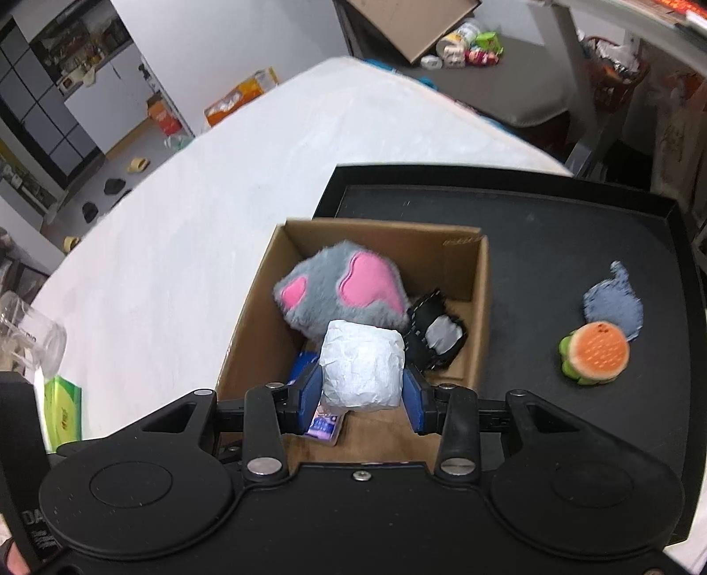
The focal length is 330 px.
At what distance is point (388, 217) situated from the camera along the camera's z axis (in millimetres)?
343

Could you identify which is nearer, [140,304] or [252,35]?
[140,304]

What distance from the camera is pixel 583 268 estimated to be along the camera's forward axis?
262mm

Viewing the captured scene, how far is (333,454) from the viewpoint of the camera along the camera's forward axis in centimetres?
23.4

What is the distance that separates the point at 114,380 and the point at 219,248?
0.763ft

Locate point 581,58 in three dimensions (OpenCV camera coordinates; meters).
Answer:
(0.294, -0.315, 0.282)

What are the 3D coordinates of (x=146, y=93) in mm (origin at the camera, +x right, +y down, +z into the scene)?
(-1583, -1456, 1693)

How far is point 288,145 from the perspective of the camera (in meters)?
0.460

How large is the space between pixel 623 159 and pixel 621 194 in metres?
0.463

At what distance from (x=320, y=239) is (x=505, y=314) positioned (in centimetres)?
16.7

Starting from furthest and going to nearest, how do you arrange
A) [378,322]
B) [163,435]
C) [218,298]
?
1. [218,298]
2. [378,322]
3. [163,435]

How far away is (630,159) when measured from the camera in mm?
520

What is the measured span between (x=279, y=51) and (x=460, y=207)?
4.633ft

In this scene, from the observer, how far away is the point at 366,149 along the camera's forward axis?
16.09 inches

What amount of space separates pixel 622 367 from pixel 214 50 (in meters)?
1.616

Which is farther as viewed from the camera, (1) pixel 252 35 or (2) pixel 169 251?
(1) pixel 252 35

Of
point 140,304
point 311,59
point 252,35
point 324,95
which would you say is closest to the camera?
point 140,304

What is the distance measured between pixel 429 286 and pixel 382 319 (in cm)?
6.1

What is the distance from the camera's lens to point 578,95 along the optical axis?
35.0 centimetres

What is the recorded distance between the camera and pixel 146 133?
179.4 cm

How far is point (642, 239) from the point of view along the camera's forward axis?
9.96 inches

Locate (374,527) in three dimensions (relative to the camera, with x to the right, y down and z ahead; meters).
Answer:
(0.002, 0.037, 0.043)

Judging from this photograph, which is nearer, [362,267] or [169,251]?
[362,267]
